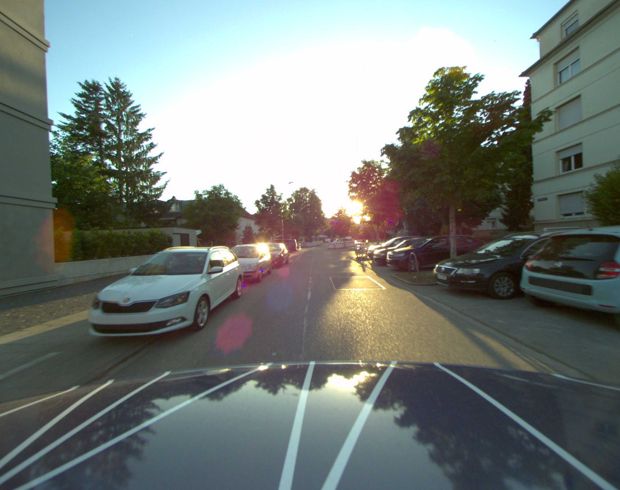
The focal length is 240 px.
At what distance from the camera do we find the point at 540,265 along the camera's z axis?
4.50m

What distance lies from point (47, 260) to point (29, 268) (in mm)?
601

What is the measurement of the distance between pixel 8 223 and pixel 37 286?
2228 millimetres

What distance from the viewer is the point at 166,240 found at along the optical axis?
1620cm

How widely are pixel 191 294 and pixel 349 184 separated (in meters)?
15.7

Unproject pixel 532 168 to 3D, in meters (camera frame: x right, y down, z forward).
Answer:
(20.15, -6.88, 21.54)

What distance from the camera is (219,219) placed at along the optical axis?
96.7 feet

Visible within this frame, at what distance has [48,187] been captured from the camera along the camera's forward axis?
8889mm

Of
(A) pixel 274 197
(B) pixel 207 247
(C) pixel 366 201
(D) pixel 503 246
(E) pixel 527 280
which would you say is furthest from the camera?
(A) pixel 274 197

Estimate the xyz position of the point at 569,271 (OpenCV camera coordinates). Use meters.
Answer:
(4.28, 0.43, 3.95)

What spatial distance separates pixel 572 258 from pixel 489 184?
3801 mm

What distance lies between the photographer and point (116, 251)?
12.3 meters

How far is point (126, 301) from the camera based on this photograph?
3.81 meters

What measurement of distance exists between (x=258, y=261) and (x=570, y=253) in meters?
8.65

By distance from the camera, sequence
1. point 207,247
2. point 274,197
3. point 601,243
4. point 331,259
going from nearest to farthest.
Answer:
point 601,243 → point 331,259 → point 207,247 → point 274,197

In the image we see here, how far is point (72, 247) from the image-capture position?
10.3 metres

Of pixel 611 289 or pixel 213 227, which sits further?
pixel 213 227

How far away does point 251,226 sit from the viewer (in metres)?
37.8

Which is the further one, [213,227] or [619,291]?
[213,227]

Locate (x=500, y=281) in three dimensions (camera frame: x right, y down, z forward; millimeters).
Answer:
(4227, 803, 5338)

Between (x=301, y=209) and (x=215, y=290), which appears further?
(x=301, y=209)

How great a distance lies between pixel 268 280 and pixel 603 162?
20019 millimetres

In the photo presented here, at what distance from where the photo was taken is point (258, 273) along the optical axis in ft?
30.3
